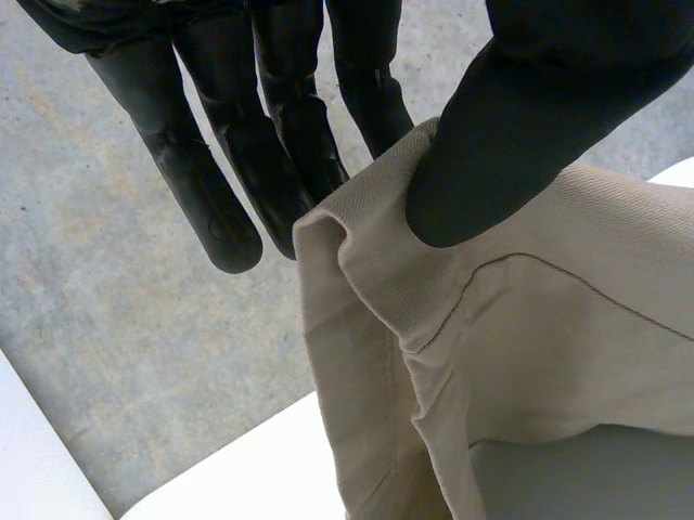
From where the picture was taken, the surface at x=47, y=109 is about 62.8 cm away.
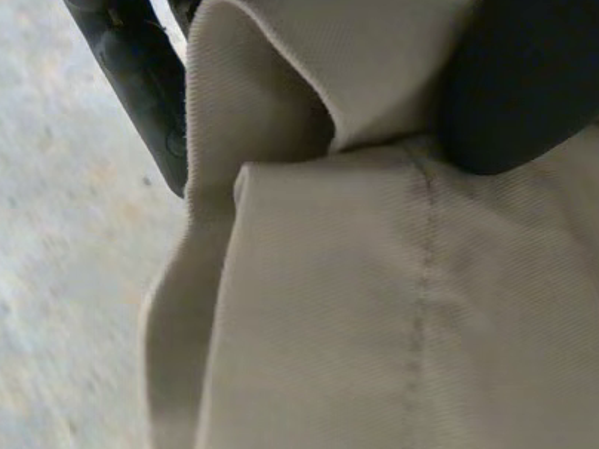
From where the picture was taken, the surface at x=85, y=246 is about 65.4 cm away.
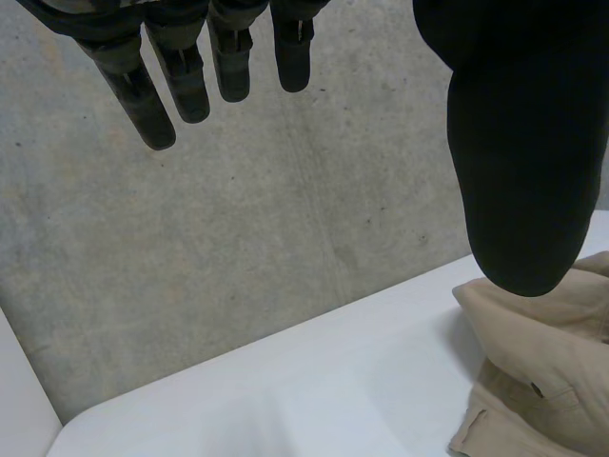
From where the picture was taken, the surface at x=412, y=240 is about 80.4 cm away.
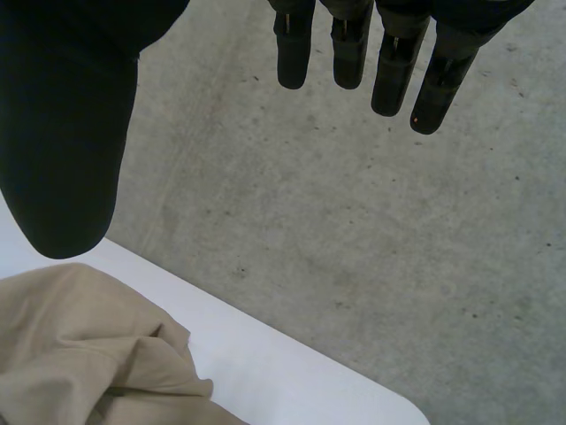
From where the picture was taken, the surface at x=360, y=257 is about 66.6 cm away.
